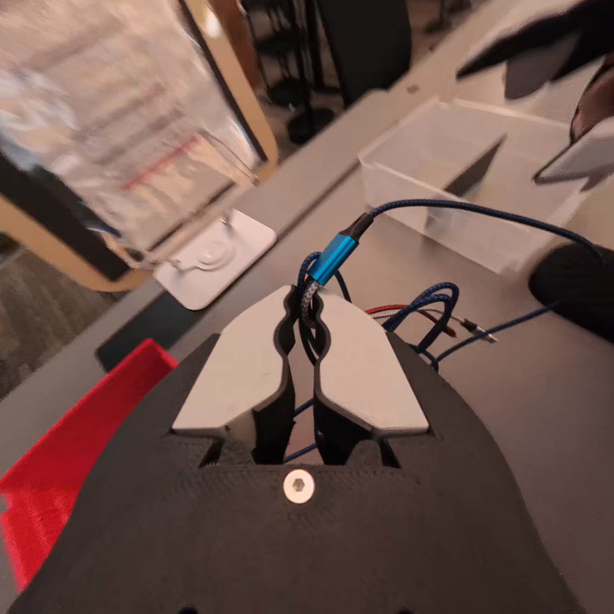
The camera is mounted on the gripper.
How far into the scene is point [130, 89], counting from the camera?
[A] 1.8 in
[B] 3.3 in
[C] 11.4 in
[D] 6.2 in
[C] 11.4 in
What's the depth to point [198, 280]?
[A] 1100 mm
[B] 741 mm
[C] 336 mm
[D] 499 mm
[D] 499 mm
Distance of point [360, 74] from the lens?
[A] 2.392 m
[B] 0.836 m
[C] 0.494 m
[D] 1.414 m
[B] 0.836 m
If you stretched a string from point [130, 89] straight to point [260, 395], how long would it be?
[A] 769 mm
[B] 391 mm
[B] 391 mm
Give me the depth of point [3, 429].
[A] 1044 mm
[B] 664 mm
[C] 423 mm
[C] 423 mm
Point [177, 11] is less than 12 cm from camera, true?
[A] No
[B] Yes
[A] No
